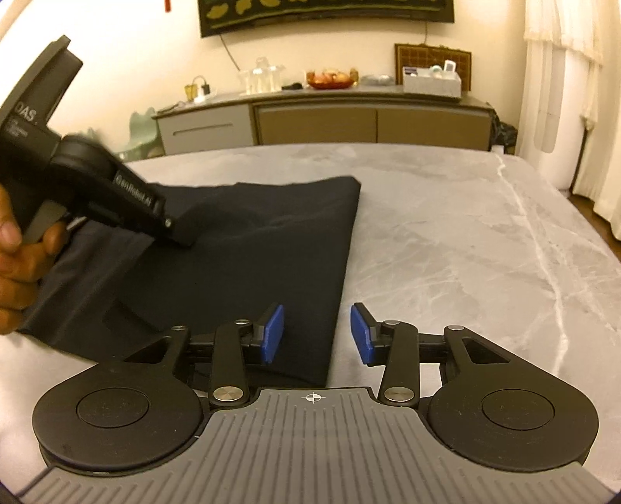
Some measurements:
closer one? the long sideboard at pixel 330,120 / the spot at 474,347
The spot at 474,347.
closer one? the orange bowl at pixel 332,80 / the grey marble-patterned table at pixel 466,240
The grey marble-patterned table.
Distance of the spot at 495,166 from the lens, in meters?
0.389 meters.
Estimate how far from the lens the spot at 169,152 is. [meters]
1.505 meters.
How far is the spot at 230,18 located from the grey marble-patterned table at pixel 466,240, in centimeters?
171.8 centimeters.
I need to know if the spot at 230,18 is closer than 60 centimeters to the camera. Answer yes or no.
No.
